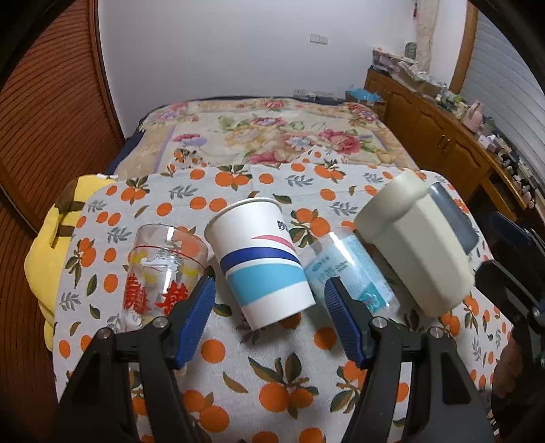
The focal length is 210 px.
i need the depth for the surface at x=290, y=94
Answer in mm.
1747 mm from the camera.
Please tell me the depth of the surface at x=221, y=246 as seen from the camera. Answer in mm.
Roughly 147 mm from the viewpoint.
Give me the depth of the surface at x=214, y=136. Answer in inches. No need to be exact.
It's 31 in away.
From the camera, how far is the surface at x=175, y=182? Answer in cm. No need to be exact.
It's roughly 25 cm from the lens.
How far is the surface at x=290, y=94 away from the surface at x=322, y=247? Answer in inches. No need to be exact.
I'd say 81 in.
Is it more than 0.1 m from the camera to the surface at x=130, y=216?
Yep.
